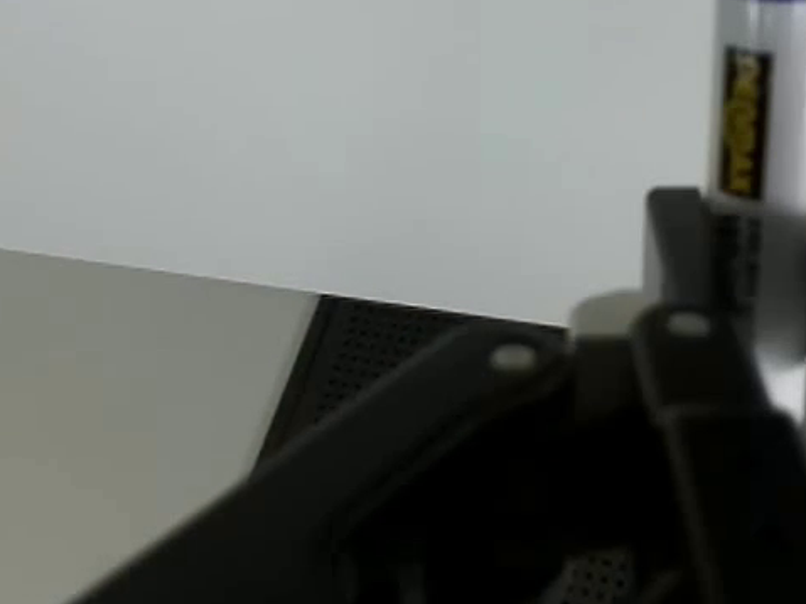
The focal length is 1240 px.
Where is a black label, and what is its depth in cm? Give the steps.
Location: (747, 64)
Edge pixels: (739, 197), (748, 51)
Size in the image = √((748 − 739)² + (197 − 51)²) = 146 px
Real size ≈ 1.9 cm
Depth = focal length × real size ÷ size in the image = 1240 × 1.9 ÷ 146 = 16.1 cm
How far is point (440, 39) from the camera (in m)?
0.39
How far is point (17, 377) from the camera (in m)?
0.93
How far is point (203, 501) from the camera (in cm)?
86.3
